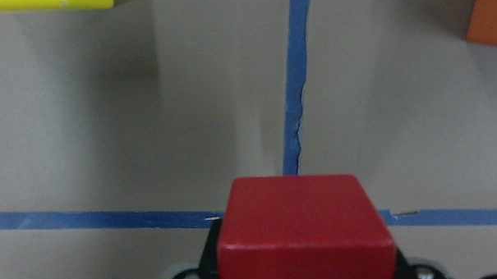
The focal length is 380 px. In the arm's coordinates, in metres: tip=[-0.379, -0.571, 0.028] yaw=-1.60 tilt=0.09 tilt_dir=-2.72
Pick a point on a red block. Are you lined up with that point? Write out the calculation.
Red block: pixel (301, 236)
Going straight down, the gripper lands at: (285, 195)
Offset right in the picture: about -0.003 m
Offset up in the picture: about 0.028 m, ignoring height (the point only appears below the landing spot because of the viewpoint)
Picture right, in the arm's axes = (cos(yaw), sin(yaw)) = (cos(-1.60), sin(-1.60)) = (-0.029, -1.000)
Picture up, in the arm's axes = (-sin(yaw), cos(yaw)) = (1.000, -0.029)
Move = offset right * picture right + offset up * picture up = -0.003 * (-0.029, -1.000) + 0.028 * (1.000, -0.029) = (0.028, 0.002) m
New position = tip + move = (-0.379, -0.571) + (0.028, 0.002) = (-0.351, -0.569) m
Length of the move = sqrt(0.028^2 + 0.002^2) = 0.028 m
Lined up (within 0.02 m)? 0.028 >= 0.02, so no
